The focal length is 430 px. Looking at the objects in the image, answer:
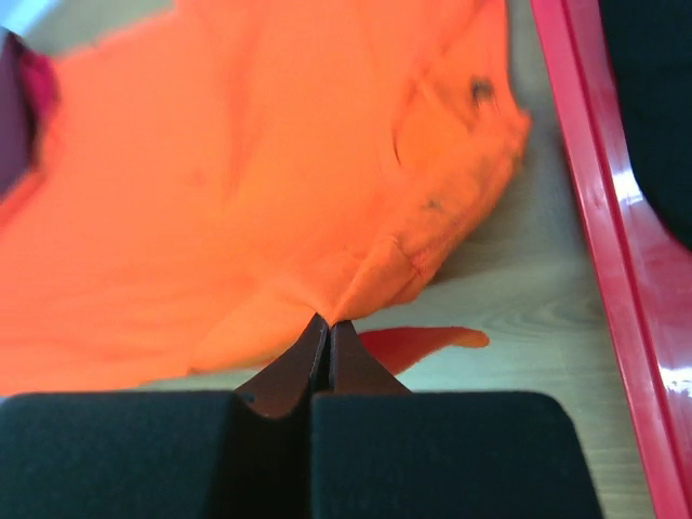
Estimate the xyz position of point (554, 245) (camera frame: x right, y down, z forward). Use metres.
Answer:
(0.138, -0.011, 0.285)

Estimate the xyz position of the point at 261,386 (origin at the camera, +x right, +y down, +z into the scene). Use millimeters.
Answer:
(-17, 24, 82)

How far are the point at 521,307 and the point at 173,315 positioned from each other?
31.7 cm

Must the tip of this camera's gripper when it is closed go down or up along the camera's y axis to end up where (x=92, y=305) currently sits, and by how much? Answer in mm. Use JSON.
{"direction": "down", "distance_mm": 28}

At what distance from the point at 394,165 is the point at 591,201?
0.15 metres

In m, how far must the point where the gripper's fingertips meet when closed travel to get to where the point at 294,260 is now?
0.22

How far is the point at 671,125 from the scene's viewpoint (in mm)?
238

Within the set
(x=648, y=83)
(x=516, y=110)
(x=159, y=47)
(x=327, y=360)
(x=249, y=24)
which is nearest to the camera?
(x=327, y=360)

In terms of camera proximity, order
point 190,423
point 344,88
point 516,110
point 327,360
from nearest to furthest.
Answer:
point 190,423 → point 327,360 → point 516,110 → point 344,88

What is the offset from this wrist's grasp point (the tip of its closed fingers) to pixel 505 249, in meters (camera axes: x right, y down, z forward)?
(0.117, -0.029, 0.151)

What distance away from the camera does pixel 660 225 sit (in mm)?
253

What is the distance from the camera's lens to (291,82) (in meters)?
0.37

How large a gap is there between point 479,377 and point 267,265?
0.653ft

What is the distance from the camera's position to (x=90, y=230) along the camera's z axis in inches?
18.97

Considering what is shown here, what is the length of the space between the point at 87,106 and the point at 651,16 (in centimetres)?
56.5

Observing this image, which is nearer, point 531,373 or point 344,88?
point 531,373

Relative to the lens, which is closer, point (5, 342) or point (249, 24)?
point (249, 24)

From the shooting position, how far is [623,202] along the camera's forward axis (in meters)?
0.26

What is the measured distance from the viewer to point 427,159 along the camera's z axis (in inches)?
12.19

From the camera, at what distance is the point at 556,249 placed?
284 millimetres

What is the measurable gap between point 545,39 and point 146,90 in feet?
1.38

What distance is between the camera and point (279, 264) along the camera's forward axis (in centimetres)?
37.2

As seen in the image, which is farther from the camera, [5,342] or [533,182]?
[5,342]

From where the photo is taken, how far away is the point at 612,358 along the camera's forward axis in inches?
10.61

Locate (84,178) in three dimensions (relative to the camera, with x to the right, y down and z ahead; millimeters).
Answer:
(-313, -98, 497)

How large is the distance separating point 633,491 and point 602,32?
0.952 feet

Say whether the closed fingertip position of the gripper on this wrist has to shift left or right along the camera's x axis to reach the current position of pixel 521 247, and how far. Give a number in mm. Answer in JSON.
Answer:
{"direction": "right", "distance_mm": 126}
